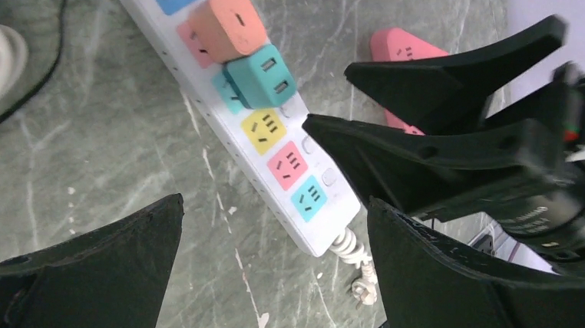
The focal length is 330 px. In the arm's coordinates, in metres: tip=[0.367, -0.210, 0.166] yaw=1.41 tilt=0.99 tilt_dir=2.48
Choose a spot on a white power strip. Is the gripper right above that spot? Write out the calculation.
White power strip: pixel (294, 175)
Where the gripper would land: (172, 175)
Gap right in the picture: about 0.101 m
Gap up in the picture: about -0.002 m
Picture right, in the arm's axes = (cos(yaw), sin(yaw)) = (cos(1.41), sin(1.41)) = (0.160, 0.987)
Picture up, in the arm's axes = (-sin(yaw), cos(yaw)) = (-0.987, 0.160)
Move = gap right * picture right + gap up * picture up = 0.101 * (0.160, 0.987) + (-0.002) * (-0.987, 0.160) = (0.018, 0.099) m
Goal = tip + move = (0.367, -0.210) + (0.018, 0.099) = (0.385, -0.111) m
Distance to move = sqrt(0.018^2 + 0.099^2) = 0.101 m
Lined up (within 0.02 m)? 0.101 >= 0.02, so no
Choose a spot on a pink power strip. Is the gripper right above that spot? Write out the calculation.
Pink power strip: pixel (395, 46)
Where the gripper would land: (172, 175)
Gap right in the picture: about 0.233 m
Gap up in the picture: about 0.136 m
Picture right, in the arm's axes = (cos(yaw), sin(yaw)) = (cos(1.41), sin(1.41)) = (0.160, 0.987)
Picture up, in the arm's axes = (-sin(yaw), cos(yaw)) = (-0.987, 0.160)
Move = gap right * picture right + gap up * picture up = 0.233 * (0.160, 0.987) + 0.136 * (-0.987, 0.160) = (-0.097, 0.252) m
Goal = tip + move = (0.367, -0.210) + (-0.097, 0.252) = (0.270, 0.042) m
Distance to move = sqrt((-0.097)^2 + 0.252^2) = 0.270 m
Lined up (within 0.02 m)? 0.270 >= 0.02, so no
